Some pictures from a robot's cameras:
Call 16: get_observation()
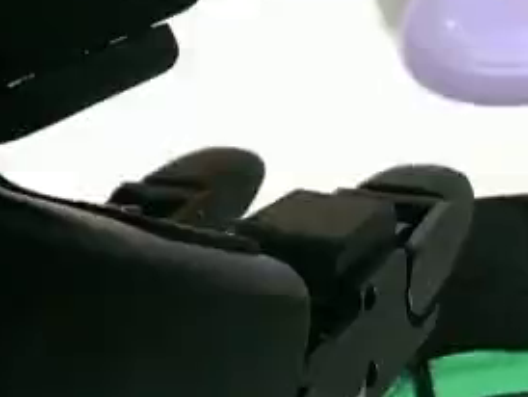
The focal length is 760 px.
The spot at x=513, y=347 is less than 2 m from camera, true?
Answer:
yes
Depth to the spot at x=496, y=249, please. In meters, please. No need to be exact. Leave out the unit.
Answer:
0.90
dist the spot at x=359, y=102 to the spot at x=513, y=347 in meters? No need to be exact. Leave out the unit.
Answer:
0.53
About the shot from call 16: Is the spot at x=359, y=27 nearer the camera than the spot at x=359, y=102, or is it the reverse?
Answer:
spot at x=359, y=27
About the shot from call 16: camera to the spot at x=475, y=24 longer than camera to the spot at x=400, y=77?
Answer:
no
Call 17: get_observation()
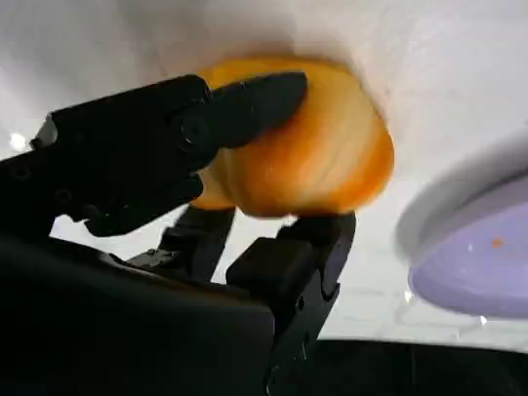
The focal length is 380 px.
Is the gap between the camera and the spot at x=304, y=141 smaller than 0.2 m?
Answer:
yes
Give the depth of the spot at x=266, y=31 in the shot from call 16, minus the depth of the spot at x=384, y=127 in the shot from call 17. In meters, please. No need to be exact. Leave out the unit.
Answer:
0.22
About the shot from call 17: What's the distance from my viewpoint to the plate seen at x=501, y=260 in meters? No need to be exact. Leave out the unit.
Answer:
0.25
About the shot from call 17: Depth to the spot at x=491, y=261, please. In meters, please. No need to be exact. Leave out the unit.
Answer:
0.25
